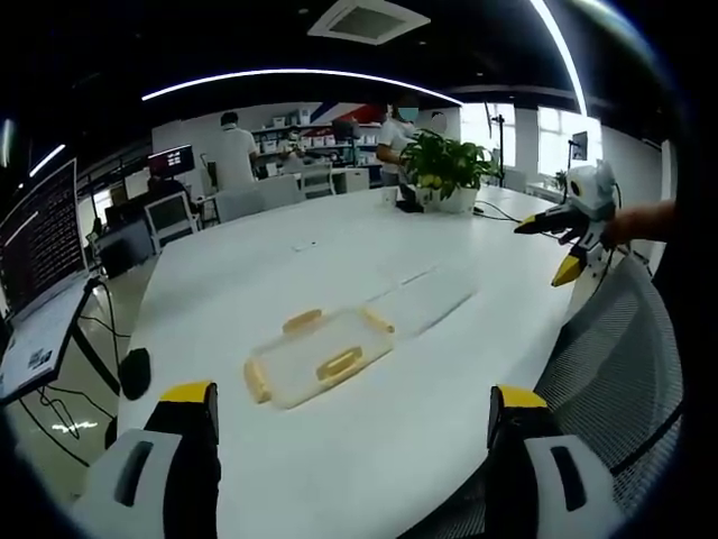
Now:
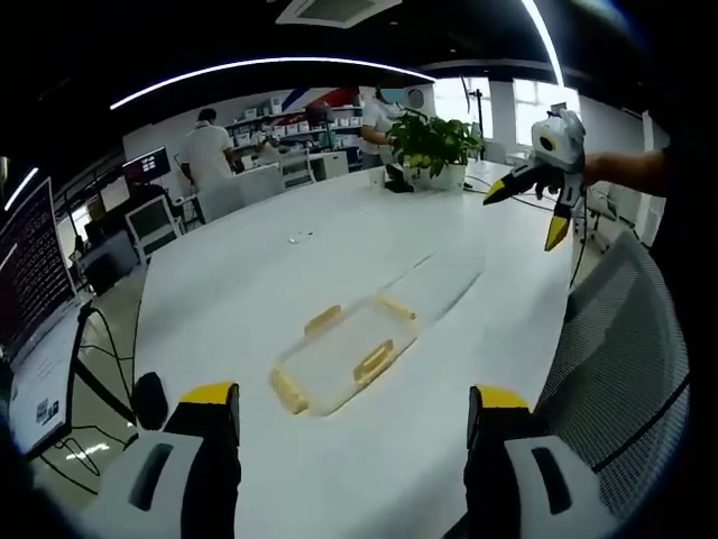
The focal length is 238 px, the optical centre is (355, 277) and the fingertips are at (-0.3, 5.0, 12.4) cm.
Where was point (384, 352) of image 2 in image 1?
[351, 357]
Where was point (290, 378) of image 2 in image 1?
[260, 370]
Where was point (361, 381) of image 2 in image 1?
[326, 381]
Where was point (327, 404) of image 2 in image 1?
[289, 399]
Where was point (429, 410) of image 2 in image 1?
[389, 419]
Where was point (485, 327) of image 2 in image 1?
[468, 347]
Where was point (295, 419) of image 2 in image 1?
[258, 408]
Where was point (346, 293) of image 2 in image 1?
[334, 300]
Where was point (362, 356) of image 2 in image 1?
[328, 358]
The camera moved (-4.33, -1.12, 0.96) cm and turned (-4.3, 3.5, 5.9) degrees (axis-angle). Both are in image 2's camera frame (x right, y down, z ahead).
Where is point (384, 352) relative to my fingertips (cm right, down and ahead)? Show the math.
Match in image 1: (351, 357)
Lens distortion: small
Corrected for the turn = (351, 357) rotated by (4.3, -3.5, -5.9) degrees = (344, 338)
Parallax in x = 344 - 384 = -40 px
Pixels from centre = 344 - 355 = -11 px
Depth = (focal length * move right - pixels from centre * move ahead) / parallax = (238 * (-4.33) - (-11) * 0.96) / (-40) = (-1030.54 - (-10.56)) / (-40) = -1019.98 / (-40) = 25.5 cm
Right of the camera ≈ 3.2 cm
Down from the camera ≈ 8.3 cm
From the fingertips = (right, down, depth) - fingertips = (3.2, 8.3, 25.5) - (-0.3, 5.0, 12.4) = (3.5, 3.3, 13.1) cm
Between the fingers? no
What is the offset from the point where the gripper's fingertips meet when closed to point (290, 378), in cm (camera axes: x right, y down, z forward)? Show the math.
Match in image 1: (260, 370)
Lens distortion: too large to triangulate
Estimated depth ≈ 26.5 cm
Right of the camera ≈ -7.9 cm
Down from the camera ≈ 12.3 cm
From the fingertips = (right, down, depth) - fingertips = (-7.9, 12.3, 26.5) - (-0.3, 5.0, 12.4) = (-7.6, 7.3, 14.1) cm
Between the fingers? no
